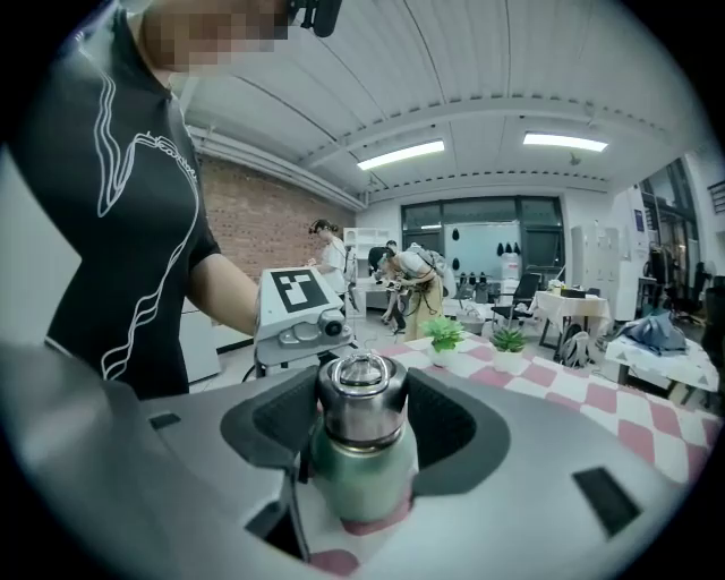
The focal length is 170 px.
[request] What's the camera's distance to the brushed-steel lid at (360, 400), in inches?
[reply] About 2.9 in
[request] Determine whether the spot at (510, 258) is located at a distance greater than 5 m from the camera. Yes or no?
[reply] No
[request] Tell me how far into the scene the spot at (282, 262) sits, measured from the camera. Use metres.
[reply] About 2.567 m
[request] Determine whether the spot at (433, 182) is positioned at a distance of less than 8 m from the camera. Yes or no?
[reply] Yes
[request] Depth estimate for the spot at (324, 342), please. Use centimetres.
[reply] About 16.5 cm
